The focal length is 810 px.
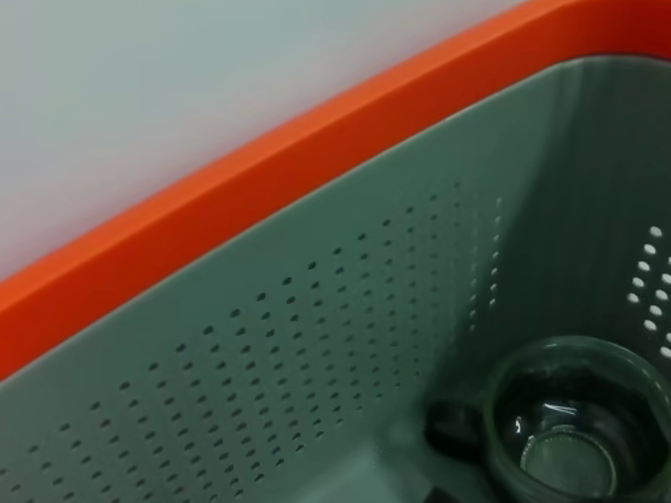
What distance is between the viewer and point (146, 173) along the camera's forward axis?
0.218 meters

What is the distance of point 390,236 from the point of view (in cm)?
27.9

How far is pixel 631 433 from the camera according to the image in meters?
0.338

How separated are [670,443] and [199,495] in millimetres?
182

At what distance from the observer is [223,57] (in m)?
0.213

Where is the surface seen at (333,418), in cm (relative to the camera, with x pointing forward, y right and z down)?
(33.0, -0.1, 6.8)

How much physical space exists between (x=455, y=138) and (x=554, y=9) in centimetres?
4.9

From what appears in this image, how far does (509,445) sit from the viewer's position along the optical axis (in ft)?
1.124

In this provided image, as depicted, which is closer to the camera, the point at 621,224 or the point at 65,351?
the point at 65,351

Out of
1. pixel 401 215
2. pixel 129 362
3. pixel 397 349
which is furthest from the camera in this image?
pixel 397 349

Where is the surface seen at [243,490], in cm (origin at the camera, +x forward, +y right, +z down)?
(31.9, -3.6, 9.4)

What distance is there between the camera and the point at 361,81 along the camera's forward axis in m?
0.246

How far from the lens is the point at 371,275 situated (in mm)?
286

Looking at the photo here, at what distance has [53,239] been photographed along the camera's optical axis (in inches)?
8.36

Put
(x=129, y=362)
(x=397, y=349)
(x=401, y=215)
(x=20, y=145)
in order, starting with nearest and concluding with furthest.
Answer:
(x=20, y=145)
(x=129, y=362)
(x=401, y=215)
(x=397, y=349)

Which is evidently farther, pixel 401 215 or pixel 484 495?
pixel 484 495

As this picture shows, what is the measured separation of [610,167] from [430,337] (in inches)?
3.83

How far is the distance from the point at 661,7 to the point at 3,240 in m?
0.206

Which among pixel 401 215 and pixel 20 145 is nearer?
pixel 20 145

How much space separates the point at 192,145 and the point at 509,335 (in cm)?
18.9

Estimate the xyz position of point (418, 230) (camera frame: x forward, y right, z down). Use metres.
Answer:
(0.287, 0.029, -0.008)

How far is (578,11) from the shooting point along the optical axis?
26.1 cm

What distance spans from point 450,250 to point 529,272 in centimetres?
5.1
